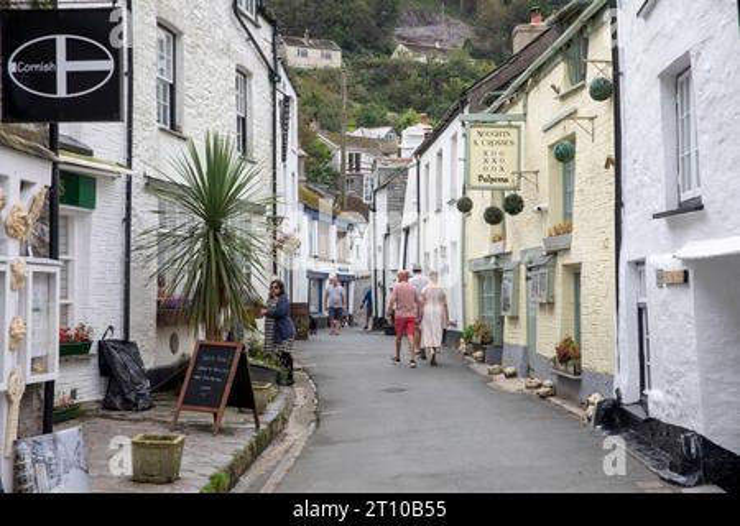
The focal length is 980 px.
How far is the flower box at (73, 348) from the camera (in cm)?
1122.7
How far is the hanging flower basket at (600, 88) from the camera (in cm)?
1125.8
